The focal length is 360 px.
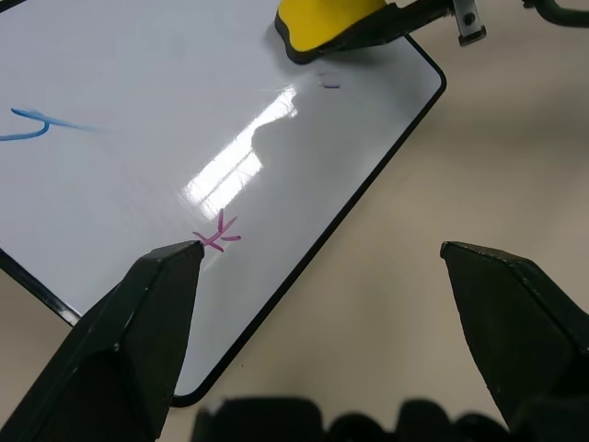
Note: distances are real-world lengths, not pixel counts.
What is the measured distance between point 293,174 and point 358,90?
0.076m

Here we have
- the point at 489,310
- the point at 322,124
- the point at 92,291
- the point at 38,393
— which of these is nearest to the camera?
the point at 38,393

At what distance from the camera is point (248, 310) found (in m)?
0.165

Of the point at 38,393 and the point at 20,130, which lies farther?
the point at 20,130

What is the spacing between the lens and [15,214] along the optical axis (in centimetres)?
14.0

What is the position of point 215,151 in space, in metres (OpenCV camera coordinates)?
(-0.039, -0.035, 0.179)

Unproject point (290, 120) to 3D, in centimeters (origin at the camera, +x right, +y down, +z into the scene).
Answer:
(-0.2, -5.7, 20.0)

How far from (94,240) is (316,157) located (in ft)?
0.379

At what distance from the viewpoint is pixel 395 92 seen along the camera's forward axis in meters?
0.234

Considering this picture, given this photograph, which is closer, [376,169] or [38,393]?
[38,393]

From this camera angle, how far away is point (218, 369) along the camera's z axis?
0.507ft

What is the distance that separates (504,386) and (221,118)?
16.3cm

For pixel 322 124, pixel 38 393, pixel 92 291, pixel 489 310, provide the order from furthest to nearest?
1. pixel 322 124
2. pixel 92 291
3. pixel 489 310
4. pixel 38 393

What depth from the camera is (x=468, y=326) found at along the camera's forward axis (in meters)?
0.091

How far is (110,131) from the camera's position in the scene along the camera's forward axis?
0.162m

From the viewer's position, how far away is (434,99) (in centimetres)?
24.8

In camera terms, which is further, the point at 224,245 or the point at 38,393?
the point at 224,245

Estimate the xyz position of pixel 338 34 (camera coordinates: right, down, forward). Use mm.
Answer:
(25, -107, 205)

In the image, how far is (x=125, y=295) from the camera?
0.067m

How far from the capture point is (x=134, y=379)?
0.062m

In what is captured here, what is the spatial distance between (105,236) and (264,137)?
0.091m

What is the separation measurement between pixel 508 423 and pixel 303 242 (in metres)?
0.122

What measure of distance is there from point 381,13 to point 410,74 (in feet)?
0.196
